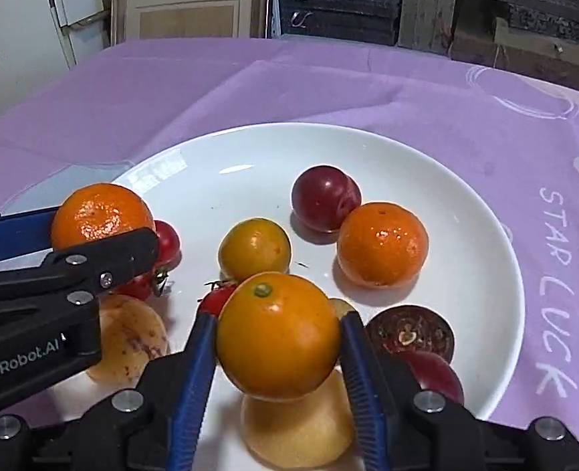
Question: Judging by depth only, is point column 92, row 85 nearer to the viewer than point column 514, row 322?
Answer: nope

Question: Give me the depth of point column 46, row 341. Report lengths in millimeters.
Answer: approx. 83 mm

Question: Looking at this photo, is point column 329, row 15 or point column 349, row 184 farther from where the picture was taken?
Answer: point column 329, row 15

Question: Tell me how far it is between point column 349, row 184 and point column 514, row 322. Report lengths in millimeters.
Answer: approx. 120 mm

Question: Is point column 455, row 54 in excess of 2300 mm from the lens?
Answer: nope

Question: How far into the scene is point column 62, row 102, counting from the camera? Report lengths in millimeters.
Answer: approx. 479 mm

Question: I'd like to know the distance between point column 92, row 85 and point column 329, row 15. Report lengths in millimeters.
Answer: approx. 910 mm

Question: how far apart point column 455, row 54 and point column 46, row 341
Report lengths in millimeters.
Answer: approx. 1262 mm

